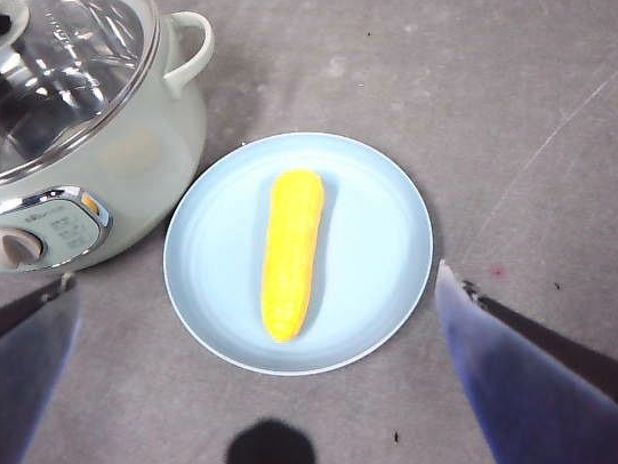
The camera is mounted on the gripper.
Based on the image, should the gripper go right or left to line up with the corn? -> right
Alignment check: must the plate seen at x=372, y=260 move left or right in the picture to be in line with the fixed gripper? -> left
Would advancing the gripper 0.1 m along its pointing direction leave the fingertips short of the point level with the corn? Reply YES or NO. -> YES
